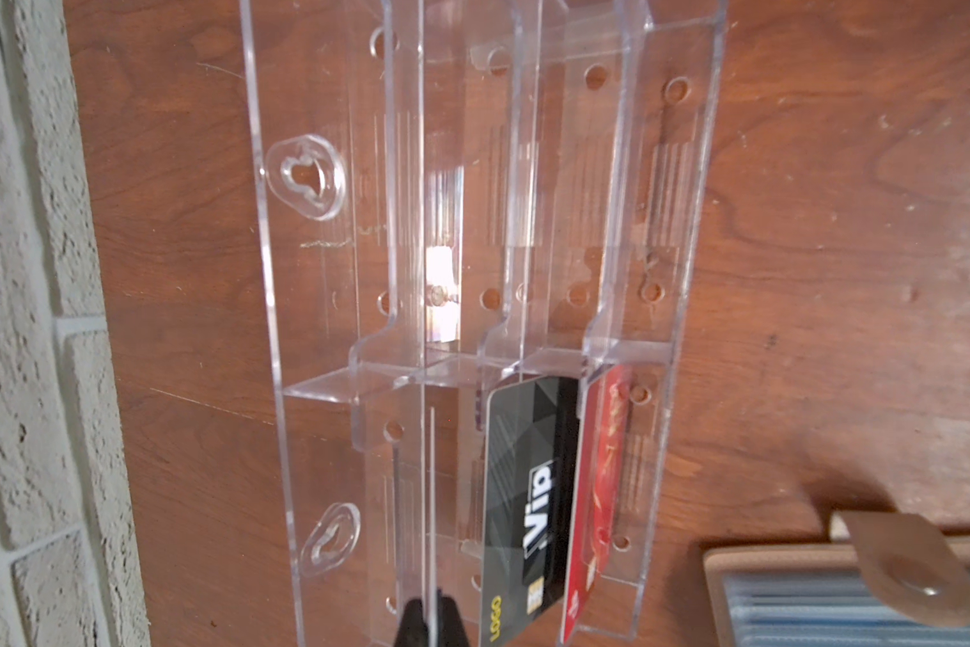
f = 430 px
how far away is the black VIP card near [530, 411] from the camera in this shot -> 0.130 m.
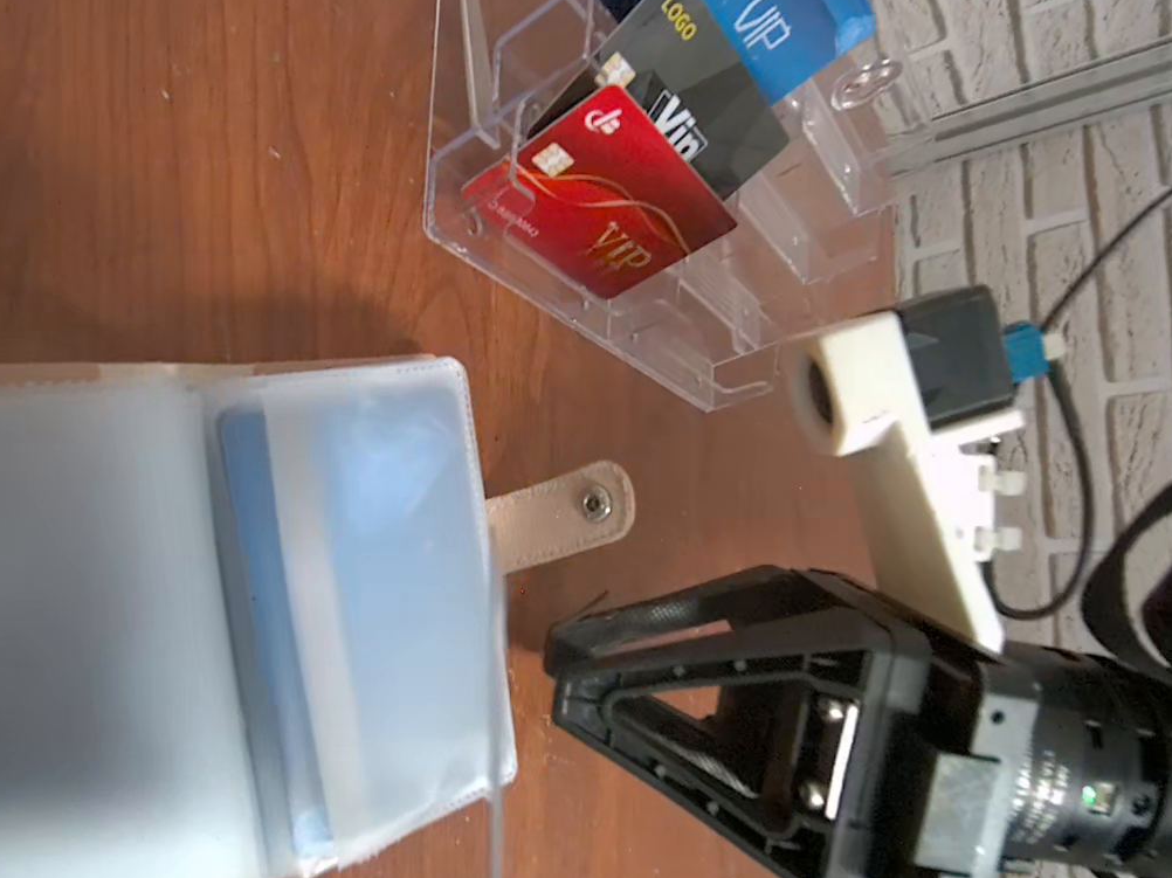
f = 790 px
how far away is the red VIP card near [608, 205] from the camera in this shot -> 0.251 m.
